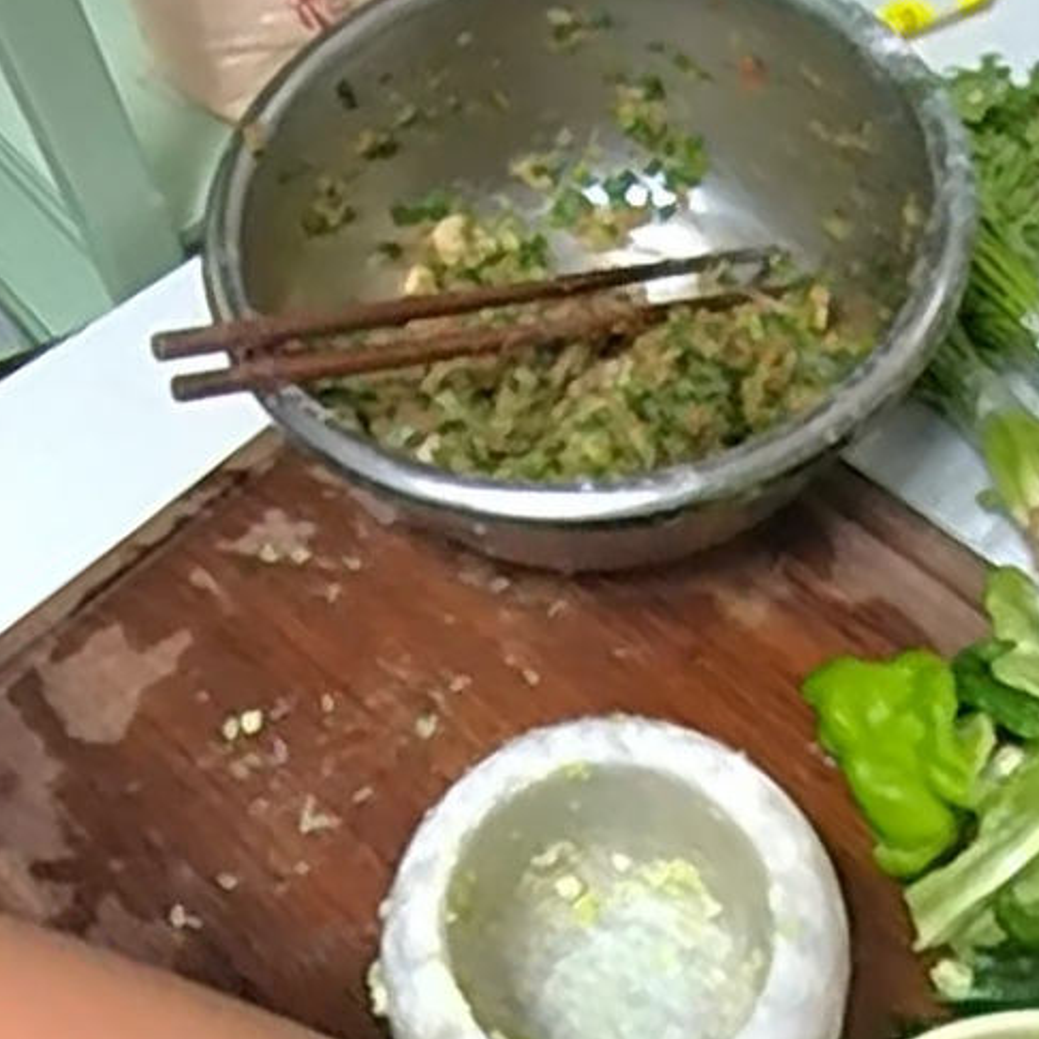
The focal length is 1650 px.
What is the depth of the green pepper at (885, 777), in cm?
47.9
